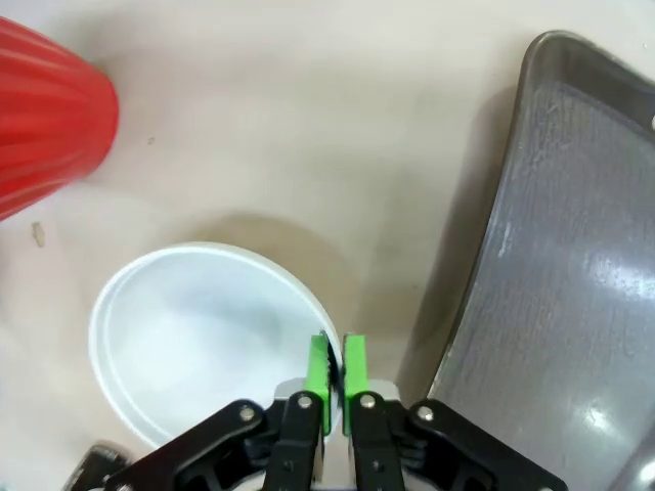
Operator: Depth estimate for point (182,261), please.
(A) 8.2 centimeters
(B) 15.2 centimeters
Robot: (B)
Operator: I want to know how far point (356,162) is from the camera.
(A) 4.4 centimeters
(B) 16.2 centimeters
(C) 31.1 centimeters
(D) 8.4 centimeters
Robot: (B)
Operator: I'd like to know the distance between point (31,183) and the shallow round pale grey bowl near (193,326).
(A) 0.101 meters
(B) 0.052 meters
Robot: (A)
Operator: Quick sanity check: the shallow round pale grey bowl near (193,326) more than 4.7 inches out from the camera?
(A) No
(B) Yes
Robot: (B)
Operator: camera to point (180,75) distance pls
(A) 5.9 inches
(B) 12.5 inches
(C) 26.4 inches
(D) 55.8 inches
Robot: (A)
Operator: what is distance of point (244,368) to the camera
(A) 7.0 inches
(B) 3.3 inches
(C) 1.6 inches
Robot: (A)
